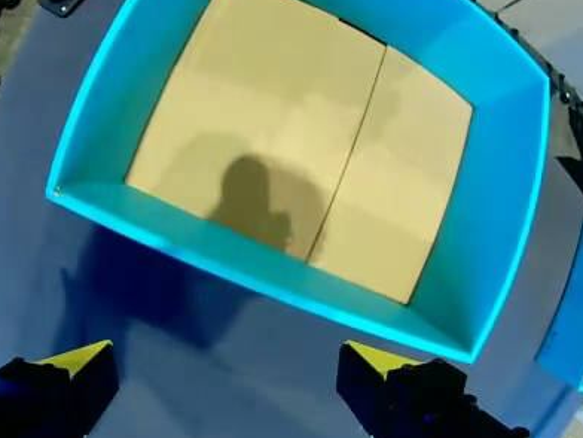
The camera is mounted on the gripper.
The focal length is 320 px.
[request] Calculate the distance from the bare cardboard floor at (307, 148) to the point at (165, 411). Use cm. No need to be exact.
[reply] 37 centimetres
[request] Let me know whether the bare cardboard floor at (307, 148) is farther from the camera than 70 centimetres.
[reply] no
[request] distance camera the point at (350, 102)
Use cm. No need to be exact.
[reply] 33 centimetres
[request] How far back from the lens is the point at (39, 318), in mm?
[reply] 293 millimetres
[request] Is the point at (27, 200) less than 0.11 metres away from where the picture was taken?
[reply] no
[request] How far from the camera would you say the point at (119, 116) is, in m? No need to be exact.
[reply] 0.22 metres
